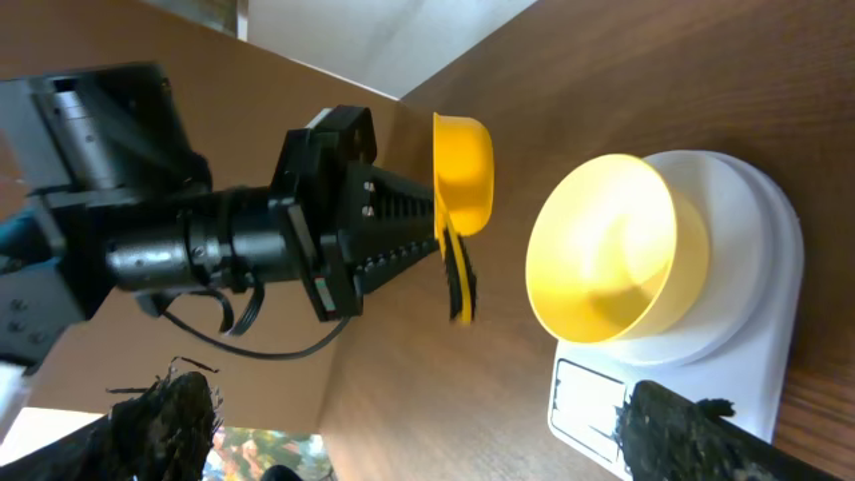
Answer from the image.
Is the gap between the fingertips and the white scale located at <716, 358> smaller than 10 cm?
no
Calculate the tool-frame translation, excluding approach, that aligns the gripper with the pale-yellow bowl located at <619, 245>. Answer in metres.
Shift 0.134 m to the right and 0.056 m down.
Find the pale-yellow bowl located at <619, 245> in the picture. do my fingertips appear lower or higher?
In the picture, the fingertips appear lower than the pale-yellow bowl located at <619, 245>.
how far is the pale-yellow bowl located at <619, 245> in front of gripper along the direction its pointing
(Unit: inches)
Still 7.9 in.
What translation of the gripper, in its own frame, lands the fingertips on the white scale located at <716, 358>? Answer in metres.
The TCP reaches the white scale located at <716, 358> after a tool-frame translation of 0.163 m to the right, 0.089 m down and 0.121 m forward.
